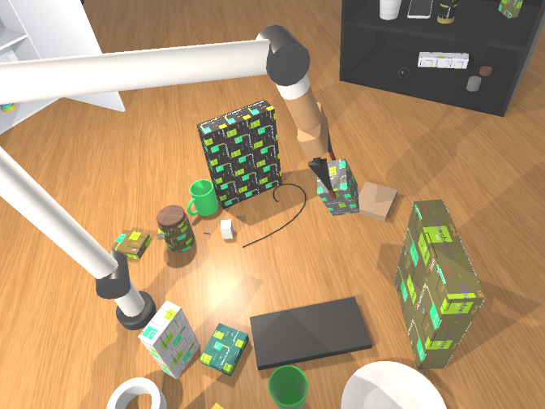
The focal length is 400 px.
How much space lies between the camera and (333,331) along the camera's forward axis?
879 millimetres

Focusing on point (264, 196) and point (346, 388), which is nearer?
point (346, 388)

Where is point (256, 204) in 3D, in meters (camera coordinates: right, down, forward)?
(-0.048, -0.001, 1.195)

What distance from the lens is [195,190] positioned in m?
1.178

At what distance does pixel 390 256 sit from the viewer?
102.7 centimetres

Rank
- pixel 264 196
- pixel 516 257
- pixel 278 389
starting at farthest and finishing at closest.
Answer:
1. pixel 264 196
2. pixel 516 257
3. pixel 278 389

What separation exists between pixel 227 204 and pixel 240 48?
639mm

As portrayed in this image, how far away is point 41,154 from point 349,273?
1229mm

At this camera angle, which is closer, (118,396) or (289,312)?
(118,396)

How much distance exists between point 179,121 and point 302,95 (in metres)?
0.970

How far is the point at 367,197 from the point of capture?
1142 millimetres

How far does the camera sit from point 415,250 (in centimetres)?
78.1

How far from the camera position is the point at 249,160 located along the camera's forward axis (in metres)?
1.116

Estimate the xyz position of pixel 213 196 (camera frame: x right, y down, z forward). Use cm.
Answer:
(-17.2, -2.3, 115.2)

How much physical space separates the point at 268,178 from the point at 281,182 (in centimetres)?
5.4

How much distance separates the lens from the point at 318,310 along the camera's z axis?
3.006 ft

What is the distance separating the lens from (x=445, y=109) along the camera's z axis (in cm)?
142.9
